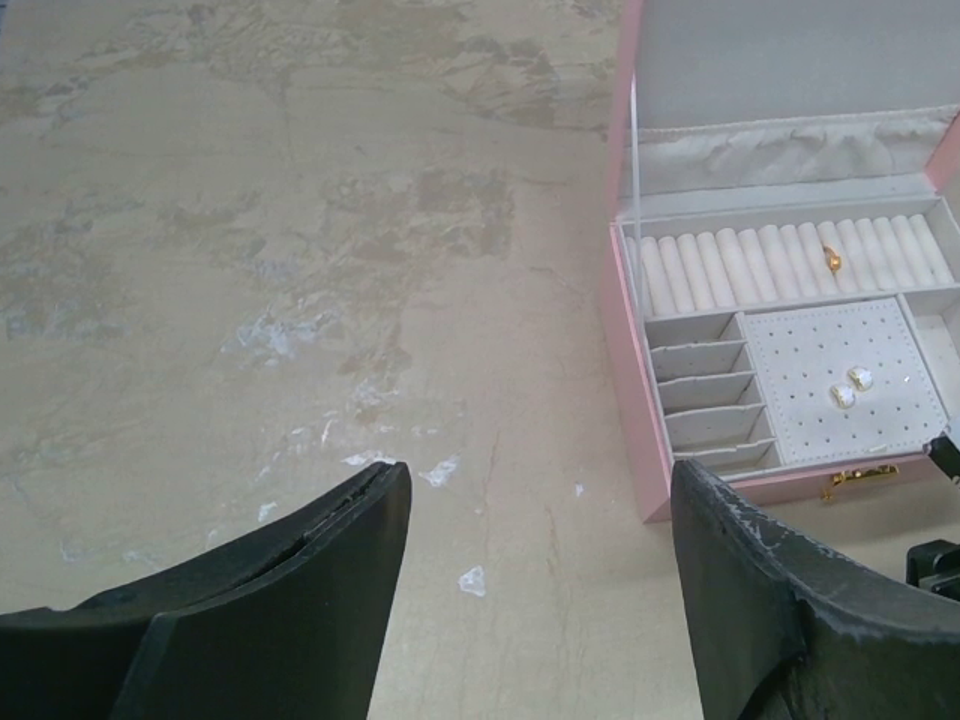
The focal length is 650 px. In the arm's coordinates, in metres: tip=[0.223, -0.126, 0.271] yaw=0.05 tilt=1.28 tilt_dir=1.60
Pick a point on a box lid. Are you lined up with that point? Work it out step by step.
Box lid: at (789, 90)
Spot straight below the gripper: (523, 599)
Offset right in the picture ~ 0.139 m
Offset up in the picture ~ 0.257 m
Picture right, in the arm's axes = (cos(yaw), sin(yaw)) = (cos(0.05), sin(0.05)) = (0.999, 0.050)
Picture up, in the arm's axes = (-sin(yaw), cos(yaw)) = (-0.050, 0.999)
Move = offset right * picture right + offset up * picture up = 0.139 * (0.999, 0.050) + 0.257 * (-0.050, 0.999) = (0.126, 0.264) m
New position = tip + move = (0.223, -0.126) + (0.126, 0.264) = (0.349, 0.138) m
Length of the move = sqrt(0.126**2 + 0.264**2) = 0.293 m
Lined up (within 0.02 m)? 0.293 >= 0.02, so no
